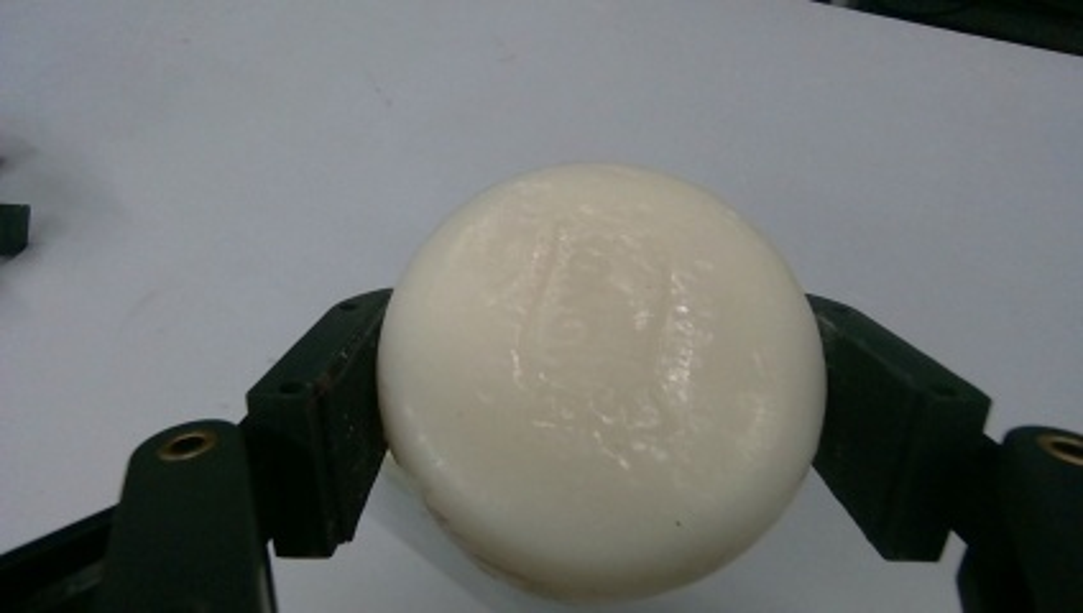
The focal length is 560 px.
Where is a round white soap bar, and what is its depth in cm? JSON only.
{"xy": [604, 358], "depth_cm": 7.4}
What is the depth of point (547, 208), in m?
0.085
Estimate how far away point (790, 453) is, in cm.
7.0
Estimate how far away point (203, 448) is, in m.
0.065
